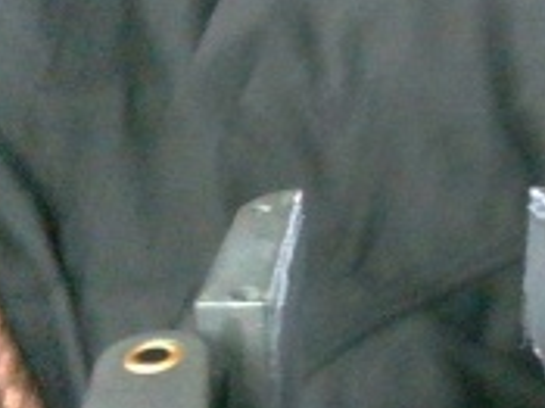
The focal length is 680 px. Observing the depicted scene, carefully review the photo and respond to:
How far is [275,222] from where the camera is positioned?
0.10 metres

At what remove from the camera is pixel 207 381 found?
6.7 centimetres

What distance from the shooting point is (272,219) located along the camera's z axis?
0.10m

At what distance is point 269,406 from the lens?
0.07 m
